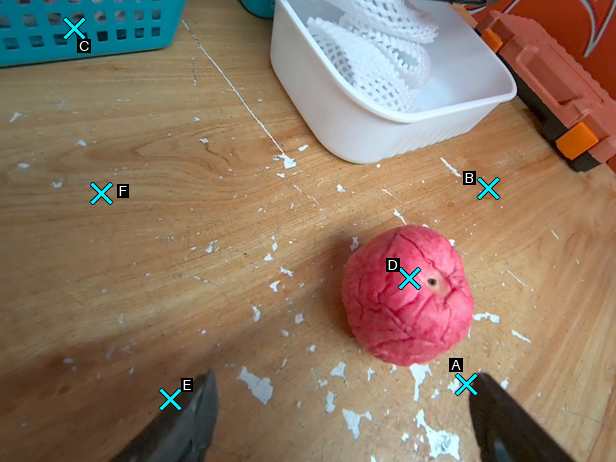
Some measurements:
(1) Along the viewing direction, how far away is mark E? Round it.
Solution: 14 cm.
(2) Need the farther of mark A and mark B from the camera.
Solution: Mark B.
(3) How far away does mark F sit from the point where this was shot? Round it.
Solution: 18 cm.
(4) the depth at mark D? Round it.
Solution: 14 cm.
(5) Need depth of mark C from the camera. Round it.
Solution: 19 cm.
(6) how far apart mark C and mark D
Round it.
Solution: 23 cm.
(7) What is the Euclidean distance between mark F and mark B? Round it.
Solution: 33 cm.
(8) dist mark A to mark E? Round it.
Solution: 17 cm.
